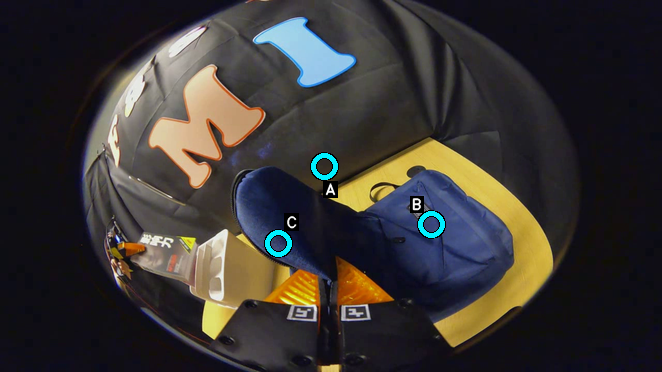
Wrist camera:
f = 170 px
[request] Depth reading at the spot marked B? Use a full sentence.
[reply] The spot marked B is at a depth of 23.0 centimetres.
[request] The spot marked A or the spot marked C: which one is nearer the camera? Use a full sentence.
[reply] Out of the spot marked A and the spot marked C, closest to the camera is the spot marked C.
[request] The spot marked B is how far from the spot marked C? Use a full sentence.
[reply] The actual distance between the spot marked C and the spot marked B is close to 23.5 centimetres.
